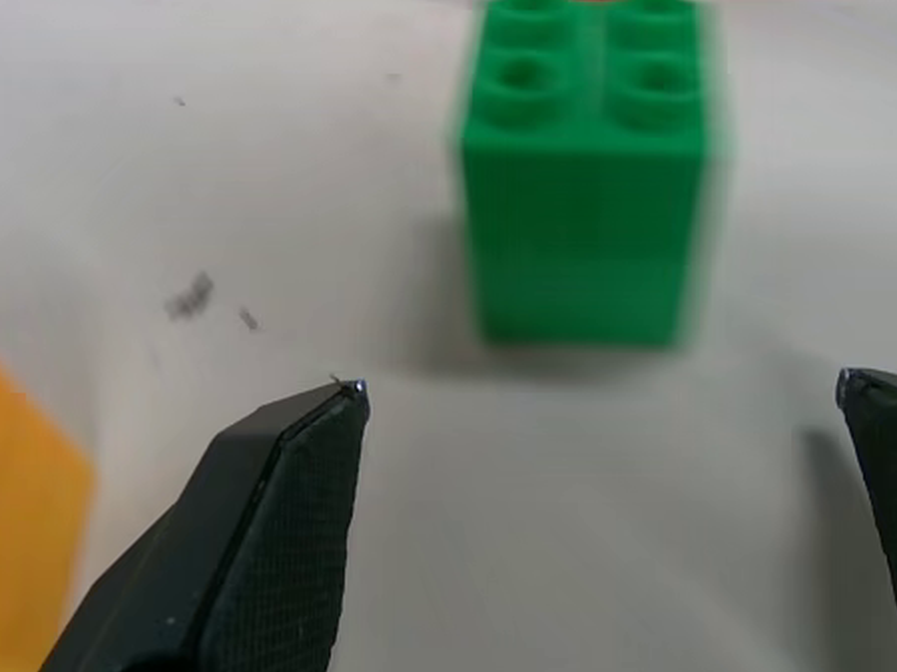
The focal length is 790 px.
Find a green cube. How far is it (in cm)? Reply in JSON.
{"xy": [587, 112], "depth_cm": 9.1}
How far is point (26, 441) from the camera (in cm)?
9.1
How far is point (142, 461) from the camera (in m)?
0.106
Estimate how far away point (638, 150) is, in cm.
8.7
